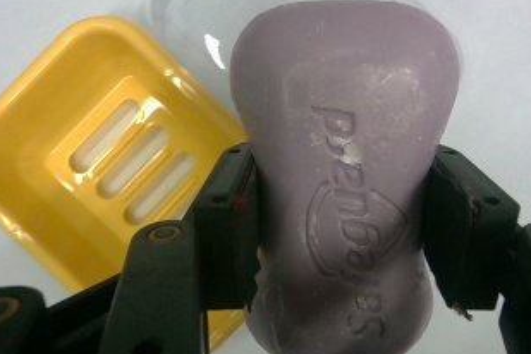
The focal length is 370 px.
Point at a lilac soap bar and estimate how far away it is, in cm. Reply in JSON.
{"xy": [346, 64], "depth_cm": 6.9}
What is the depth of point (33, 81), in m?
0.142
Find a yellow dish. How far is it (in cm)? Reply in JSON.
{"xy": [90, 150], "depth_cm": 17.0}
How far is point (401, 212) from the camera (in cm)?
7.8
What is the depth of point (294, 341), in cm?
8.2
